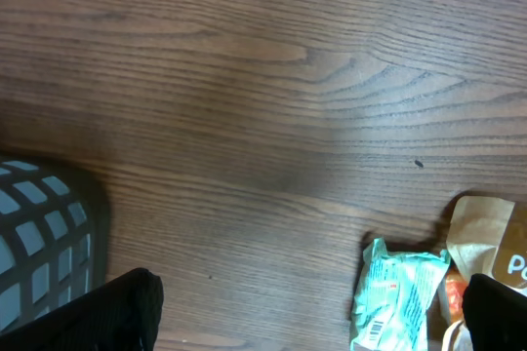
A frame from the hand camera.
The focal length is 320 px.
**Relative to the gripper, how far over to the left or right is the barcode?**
5.9 centimeters right

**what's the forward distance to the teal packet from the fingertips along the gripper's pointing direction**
About 13.0 centimeters

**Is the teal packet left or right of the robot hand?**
Right

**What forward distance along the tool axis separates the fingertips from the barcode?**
About 12.4 centimeters

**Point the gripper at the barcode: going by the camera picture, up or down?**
Down

